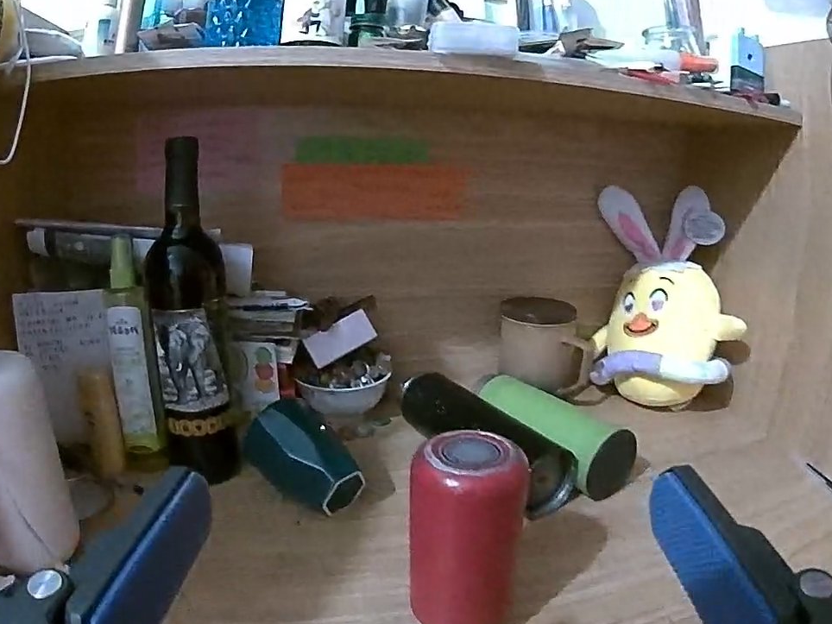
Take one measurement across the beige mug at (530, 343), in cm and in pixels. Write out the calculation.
Actual span ≈ 8.3 cm
Opposite edges: (500, 343), (573, 345)
Span in the image = √((573 - 500)² + (345 - 343)²) = 73 px
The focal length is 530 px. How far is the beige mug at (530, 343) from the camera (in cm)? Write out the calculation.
Depth = focal length × actual span / span in the image = 530 × 8.3 / 73 = 60.3 cm
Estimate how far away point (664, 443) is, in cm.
52.4
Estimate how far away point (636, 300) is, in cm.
60.0
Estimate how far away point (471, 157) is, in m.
0.603
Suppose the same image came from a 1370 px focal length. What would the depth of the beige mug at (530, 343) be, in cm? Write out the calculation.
Depth = focal length × actual span / span in the image = 1370 × 8.3 / 73 = 155.8 cm
